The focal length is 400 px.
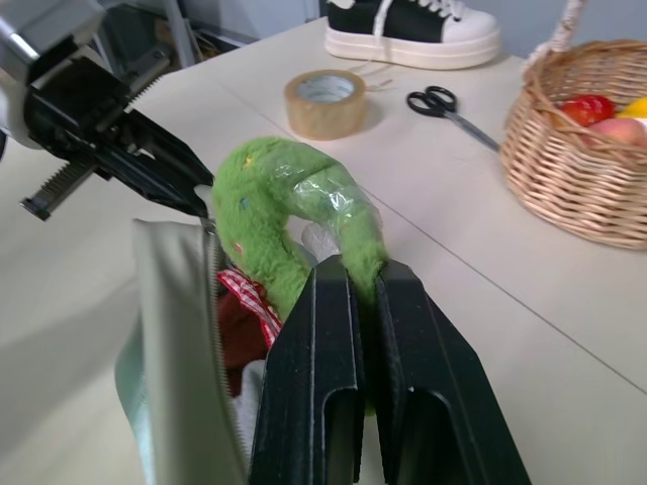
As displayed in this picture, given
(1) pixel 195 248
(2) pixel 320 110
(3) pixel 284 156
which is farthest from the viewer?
(2) pixel 320 110

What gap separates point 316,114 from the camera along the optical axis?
46.7 cm

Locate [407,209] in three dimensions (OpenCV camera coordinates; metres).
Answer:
(0.092, -0.034, 0.401)

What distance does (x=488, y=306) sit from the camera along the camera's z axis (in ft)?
1.057

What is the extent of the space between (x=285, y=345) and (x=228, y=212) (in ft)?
0.174

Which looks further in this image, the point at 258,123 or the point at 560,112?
the point at 258,123

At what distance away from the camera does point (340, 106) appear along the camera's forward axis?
461 mm

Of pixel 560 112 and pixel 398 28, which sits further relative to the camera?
pixel 398 28

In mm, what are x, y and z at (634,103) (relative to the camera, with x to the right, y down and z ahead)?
(325, -143, 402)

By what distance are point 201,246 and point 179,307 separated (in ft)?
0.130

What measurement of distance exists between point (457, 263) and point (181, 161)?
0.822ft

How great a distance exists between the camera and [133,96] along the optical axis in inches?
8.62

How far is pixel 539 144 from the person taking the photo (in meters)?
0.344

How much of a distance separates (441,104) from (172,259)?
18.15 inches

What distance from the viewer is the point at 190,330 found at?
0.429 feet

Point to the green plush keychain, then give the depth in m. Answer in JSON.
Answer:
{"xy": [288, 217], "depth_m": 0.110}

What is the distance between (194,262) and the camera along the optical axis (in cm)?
15.4

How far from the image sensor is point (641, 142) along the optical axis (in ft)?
1.152
